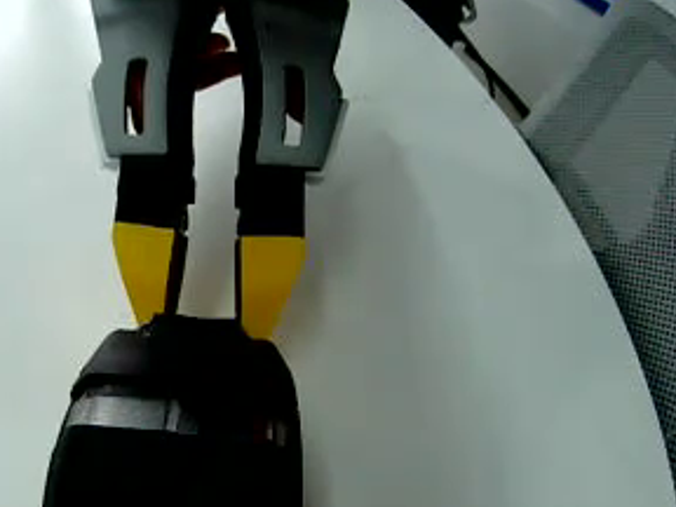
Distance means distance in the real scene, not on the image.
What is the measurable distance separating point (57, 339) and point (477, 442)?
16.8 centimetres

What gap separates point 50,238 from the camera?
20.3cm

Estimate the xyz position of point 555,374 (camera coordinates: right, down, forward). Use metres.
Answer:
(0.102, 0.050, 0.208)

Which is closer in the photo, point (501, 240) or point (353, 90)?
point (501, 240)

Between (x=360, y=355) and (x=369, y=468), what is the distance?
1.81 inches

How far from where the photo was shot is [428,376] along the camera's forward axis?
19.3cm

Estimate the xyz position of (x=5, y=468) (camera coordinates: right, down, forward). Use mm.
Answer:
(-108, 72, 128)

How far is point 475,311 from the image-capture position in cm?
22.3

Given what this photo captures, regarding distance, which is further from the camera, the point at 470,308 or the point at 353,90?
the point at 353,90

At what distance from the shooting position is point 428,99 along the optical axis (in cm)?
36.7

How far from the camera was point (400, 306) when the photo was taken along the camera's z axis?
21.6 centimetres

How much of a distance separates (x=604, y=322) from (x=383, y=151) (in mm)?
161

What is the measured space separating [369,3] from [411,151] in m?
0.328

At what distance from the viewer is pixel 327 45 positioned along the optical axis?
159 mm

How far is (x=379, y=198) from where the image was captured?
0.265m

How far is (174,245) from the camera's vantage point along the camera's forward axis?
15.4cm

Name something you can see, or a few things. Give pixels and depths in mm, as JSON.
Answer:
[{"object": "tape measure", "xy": [170, 503], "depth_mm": 65}]

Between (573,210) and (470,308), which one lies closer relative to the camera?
(470,308)
